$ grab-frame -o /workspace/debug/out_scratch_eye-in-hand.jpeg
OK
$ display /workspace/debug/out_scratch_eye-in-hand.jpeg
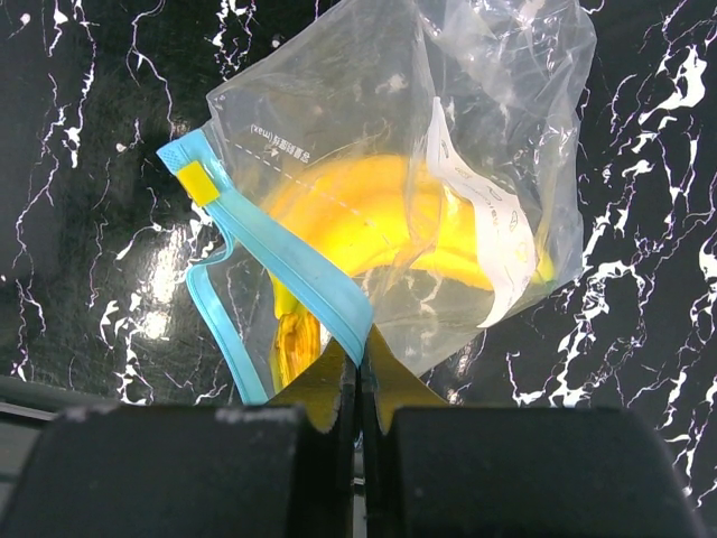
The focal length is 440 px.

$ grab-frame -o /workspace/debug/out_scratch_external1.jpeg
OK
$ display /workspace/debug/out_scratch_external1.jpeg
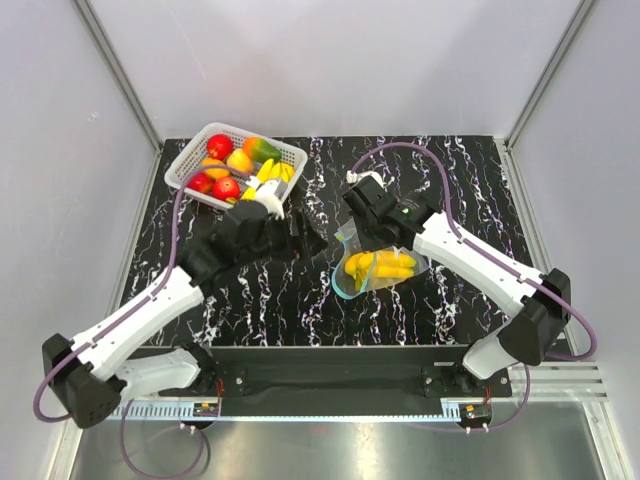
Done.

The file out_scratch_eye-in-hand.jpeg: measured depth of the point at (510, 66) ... 295 millimeters
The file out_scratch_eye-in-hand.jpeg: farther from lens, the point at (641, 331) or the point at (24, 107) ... the point at (641, 331)
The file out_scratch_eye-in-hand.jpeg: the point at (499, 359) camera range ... 355 millimeters
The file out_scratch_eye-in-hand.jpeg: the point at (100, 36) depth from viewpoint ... 276 millimeters
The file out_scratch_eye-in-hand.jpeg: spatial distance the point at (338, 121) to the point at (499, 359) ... 222 millimeters
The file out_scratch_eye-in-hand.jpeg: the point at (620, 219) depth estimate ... 328 millimeters
